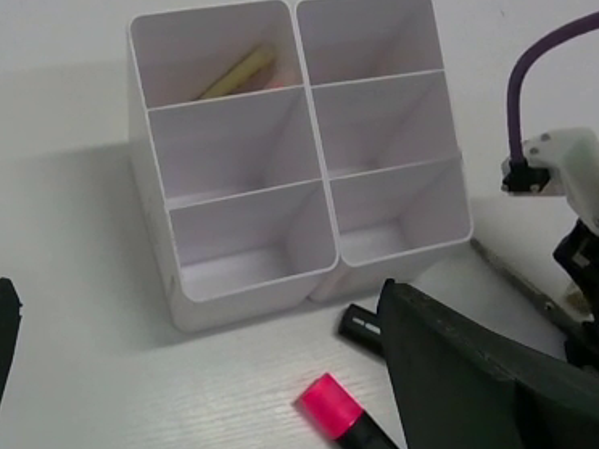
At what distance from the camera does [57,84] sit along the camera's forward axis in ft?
1.481

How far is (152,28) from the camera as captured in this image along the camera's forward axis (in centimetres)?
33.8

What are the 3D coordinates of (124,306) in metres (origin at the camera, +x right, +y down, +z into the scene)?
(-0.112, 0.053, 0.394)

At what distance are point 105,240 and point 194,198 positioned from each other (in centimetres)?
6.9

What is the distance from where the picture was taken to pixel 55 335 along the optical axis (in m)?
0.374

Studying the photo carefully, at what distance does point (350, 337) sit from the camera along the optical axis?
42.3cm

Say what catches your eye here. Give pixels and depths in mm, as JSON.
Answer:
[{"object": "pink-ended highlighter", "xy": [364, 448], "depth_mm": 381}, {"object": "yellow pen", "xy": [239, 71], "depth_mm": 394}]

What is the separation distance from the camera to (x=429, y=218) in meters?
0.443

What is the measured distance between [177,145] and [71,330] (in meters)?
0.132

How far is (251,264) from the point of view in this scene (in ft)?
1.404

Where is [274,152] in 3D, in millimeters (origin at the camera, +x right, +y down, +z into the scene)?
(-17, -48, 419)

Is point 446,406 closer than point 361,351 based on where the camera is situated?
Yes

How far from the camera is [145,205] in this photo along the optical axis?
40.8 centimetres

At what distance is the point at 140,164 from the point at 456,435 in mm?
314

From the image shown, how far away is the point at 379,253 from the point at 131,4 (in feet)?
0.929

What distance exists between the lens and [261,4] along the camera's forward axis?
35.6 cm

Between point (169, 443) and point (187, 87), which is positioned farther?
point (187, 87)

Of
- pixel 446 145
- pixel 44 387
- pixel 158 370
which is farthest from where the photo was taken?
pixel 446 145
